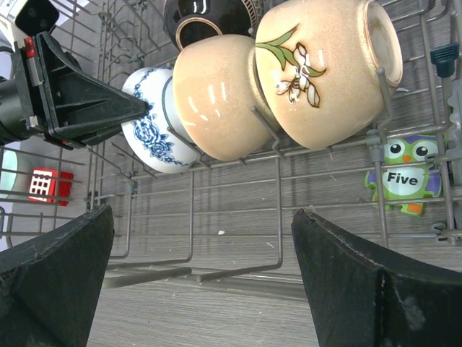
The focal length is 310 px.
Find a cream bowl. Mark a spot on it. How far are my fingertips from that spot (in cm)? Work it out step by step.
Where the fingertips would meet: pixel (201, 215), depth ~ 14.9 cm
Cream bowl: pixel (216, 95), depth ~ 24.3 cm
Forward = object depth - fingertip depth = 24.3 - 14.9 = 9.4 cm
Right of the fingertips ~ 1.0 cm
Down from the fingertips ~ -8.2 cm
Total distance = sqrt(forward**2 + right**2 + down**2) = sqrt(9.4**2 + 1.0**2 + (-8.2)**2) = 12.5 cm
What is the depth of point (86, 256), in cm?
11.6
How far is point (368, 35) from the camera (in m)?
0.19
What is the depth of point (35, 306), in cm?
8.2
